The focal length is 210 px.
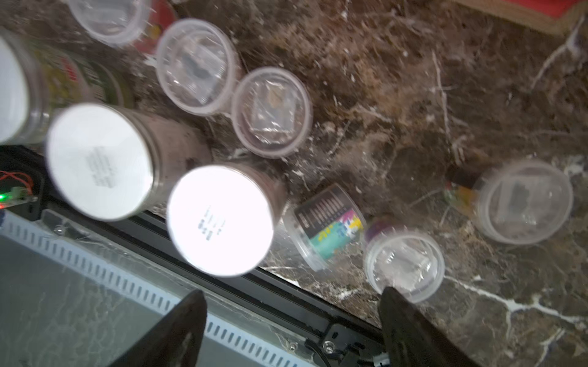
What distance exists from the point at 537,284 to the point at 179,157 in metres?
0.423

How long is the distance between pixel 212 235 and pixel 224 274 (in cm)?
3.2

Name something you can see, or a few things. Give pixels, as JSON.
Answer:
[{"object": "clear lid", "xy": [403, 263]}]

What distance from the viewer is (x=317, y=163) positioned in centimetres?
24.1

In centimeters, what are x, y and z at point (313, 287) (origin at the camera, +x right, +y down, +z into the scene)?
(2.8, 12.9, 27.1)

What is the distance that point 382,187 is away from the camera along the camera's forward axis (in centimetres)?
24.1

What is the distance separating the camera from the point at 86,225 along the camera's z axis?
276mm

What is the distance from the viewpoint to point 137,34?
17.2 cm

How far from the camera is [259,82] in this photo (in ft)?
0.561

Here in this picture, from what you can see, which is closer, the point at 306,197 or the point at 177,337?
the point at 177,337

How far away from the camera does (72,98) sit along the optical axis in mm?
178

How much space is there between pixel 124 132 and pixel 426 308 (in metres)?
0.365

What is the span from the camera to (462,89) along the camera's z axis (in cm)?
21.6

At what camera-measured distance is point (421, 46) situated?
0.212 meters

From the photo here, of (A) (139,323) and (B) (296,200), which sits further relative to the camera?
(A) (139,323)

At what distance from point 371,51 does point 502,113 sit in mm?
152

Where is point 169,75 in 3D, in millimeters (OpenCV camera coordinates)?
(-106, -86, 176)

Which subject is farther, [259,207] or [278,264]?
[278,264]
